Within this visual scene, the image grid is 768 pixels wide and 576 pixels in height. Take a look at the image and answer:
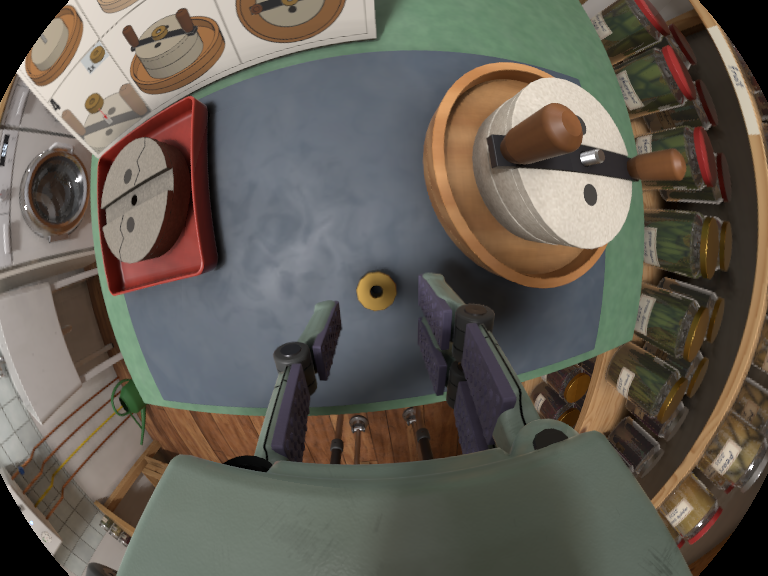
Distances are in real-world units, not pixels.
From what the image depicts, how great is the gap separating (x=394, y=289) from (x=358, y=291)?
30mm

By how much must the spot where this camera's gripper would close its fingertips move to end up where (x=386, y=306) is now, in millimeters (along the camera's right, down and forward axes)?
(4, -5, 86)

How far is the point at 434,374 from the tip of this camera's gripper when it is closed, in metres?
0.037

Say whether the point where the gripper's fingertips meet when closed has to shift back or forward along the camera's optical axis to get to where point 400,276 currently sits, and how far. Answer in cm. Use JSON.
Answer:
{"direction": "forward", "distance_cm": 9.8}

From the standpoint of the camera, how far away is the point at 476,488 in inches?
1.08

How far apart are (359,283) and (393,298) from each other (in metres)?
0.031

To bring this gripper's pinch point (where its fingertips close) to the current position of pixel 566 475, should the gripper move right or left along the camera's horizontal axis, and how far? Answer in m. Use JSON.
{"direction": "right", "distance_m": 0.030}

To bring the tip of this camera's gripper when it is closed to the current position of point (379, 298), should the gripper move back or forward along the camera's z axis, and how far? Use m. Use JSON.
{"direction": "forward", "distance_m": 0.084}

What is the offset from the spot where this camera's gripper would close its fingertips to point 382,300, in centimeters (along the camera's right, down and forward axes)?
(0.1, -1.0, 8.5)

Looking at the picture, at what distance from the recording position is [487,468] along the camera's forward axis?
3.1cm

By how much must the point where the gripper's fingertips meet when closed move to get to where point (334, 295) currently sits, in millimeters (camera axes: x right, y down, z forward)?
(-43, -14, 100)

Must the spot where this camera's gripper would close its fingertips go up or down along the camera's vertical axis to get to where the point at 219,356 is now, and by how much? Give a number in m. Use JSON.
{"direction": "down", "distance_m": 0.056}

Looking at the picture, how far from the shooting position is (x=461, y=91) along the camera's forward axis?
0.154 m

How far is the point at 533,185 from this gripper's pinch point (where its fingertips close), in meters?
0.124

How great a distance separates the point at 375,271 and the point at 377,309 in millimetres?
32

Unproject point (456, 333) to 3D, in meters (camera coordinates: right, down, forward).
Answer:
(0.027, 0.017, 0.092)

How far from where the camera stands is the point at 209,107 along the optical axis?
175 mm

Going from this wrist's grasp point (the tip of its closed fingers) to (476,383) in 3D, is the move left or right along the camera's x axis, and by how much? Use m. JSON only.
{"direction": "right", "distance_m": 0.029}

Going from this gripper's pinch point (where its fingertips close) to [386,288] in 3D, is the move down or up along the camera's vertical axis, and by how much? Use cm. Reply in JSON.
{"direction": "up", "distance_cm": 2.0}

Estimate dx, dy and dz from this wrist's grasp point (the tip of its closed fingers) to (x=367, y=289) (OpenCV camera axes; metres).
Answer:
(-0.012, -0.019, 0.082)
